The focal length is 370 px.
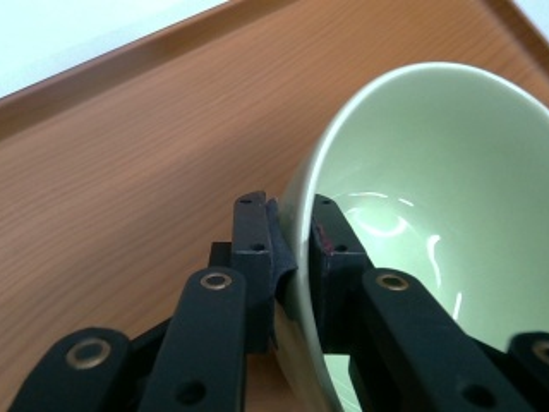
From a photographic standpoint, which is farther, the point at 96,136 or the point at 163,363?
the point at 96,136

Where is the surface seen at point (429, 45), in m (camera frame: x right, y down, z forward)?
(0.090, -0.093, 0.223)

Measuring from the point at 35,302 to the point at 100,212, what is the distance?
3.6 centimetres

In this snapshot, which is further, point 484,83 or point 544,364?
point 484,83

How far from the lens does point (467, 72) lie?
0.100 metres

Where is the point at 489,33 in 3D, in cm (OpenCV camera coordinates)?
(13.6, -11.0, 24.7)

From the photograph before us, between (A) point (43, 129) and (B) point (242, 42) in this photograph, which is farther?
(B) point (242, 42)

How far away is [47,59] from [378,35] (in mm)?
167

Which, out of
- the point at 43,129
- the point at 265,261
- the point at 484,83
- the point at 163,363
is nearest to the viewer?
the point at 163,363

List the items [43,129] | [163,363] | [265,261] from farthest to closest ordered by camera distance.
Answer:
[43,129]
[265,261]
[163,363]

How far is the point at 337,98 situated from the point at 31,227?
14.4cm

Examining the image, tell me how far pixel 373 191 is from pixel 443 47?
12.8 centimetres

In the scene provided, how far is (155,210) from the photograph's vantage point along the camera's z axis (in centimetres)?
13.7

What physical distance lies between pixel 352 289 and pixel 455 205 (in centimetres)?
9.0

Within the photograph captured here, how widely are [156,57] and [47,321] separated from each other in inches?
4.30

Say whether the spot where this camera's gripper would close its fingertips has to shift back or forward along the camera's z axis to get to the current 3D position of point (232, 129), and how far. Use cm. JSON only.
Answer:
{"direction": "forward", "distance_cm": 4.5}

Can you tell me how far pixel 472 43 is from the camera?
23.8 centimetres

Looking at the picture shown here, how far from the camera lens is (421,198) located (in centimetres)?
15.3

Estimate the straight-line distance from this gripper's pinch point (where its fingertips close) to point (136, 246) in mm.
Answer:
53

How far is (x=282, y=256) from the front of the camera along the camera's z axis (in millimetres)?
83

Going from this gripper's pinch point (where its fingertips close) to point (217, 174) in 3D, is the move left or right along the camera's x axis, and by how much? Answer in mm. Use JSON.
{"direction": "left", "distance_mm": 24}

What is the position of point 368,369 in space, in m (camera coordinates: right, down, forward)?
(0.018, 0.031, 0.072)

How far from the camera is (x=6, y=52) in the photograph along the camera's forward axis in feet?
0.441

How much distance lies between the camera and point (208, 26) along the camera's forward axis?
0.164 metres

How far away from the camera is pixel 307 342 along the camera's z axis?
0.243ft

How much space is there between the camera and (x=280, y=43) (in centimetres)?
18.3

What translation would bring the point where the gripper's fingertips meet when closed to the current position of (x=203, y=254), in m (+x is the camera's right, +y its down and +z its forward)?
(-0.028, 0.011, 0.025)
